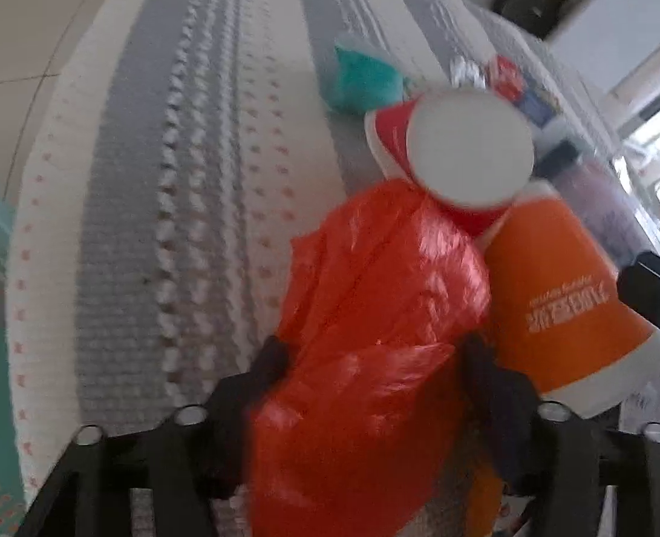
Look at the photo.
Q1. At which pixel can you see the orange-red plastic bag, and how far away, in centimetres?
A1. x=377, y=333, 9 centimetres

Q2. Say how much deeper the orange cup at x=558, y=309 sits than the surface at x=380, y=401. Round it. Tell me briefly.
A2. It's 5 centimetres deeper.

Q3. Based on this photo, what's the distance between the red-and-white cup at x=461, y=152 and the surface at x=243, y=336? Round it. Tell me briefly.
A3. About 10 centimetres, straight-line.

Q4. Between the surface at x=518, y=378 and the surface at x=559, y=27, which is nearer the lens? Tell me briefly.
A4. The surface at x=518, y=378 is the nearer one.

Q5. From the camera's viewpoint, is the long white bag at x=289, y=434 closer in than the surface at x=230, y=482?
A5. I can't tell, because I don't see any long white bag.

